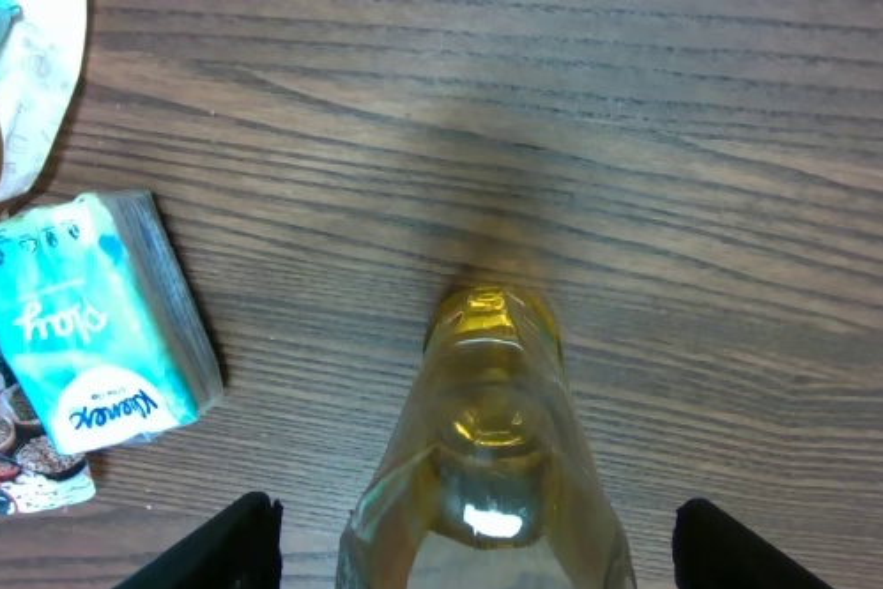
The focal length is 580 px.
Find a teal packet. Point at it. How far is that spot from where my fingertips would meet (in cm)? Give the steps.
Where the fingertips would meet: at (490, 526), depth ≈ 9.5 cm
Teal packet: at (75, 275), depth ≈ 16.8 cm
Forward = object depth - fingertip depth = 16.8 - 9.5 = 7.3 cm
Right of the fingertips ≈ -12.3 cm
Down from the fingertips ≈ -4.7 cm
Straight-line distance = sqrt(forward^2 + right^2 + down^2) = sqrt(7.3^2 + (-12.3)^2 + (-4.7)^2) = 15.1 cm
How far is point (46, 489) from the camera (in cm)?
19.7
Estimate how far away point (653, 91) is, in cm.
17.9
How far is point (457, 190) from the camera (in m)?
0.187
